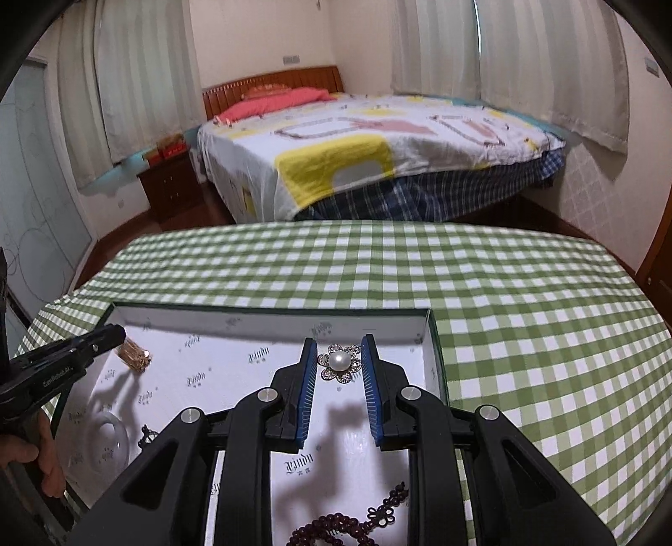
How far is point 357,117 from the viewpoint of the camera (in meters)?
0.656

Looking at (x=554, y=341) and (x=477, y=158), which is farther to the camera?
(x=477, y=158)

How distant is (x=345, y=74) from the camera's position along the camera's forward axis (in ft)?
6.535

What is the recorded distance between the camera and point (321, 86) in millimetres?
2050

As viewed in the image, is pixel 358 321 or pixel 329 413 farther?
pixel 358 321

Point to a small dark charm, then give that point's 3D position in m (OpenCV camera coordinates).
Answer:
(147, 434), at (-0.151, 0.121, 0.133)

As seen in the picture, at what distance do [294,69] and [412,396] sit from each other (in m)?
2.761

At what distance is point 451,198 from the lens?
23.13 inches

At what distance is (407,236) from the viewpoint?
12.54 inches

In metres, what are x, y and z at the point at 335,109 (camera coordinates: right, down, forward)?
(-0.016, -0.737, 0.931)

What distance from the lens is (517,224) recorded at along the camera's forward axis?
1.118 m

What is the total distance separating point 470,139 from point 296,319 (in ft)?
2.347

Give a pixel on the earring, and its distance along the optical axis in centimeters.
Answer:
(135, 357), 17.9 centimeters

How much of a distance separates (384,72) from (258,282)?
2289mm

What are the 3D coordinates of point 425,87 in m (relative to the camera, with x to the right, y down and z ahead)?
(0.581, -1.317, 1.313)

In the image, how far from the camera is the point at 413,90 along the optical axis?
1.435 metres

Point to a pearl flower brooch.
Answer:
[339,363]

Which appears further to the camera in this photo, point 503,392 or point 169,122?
point 169,122

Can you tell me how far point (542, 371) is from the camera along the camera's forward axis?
0.476 feet

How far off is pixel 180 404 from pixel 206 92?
96.29 inches
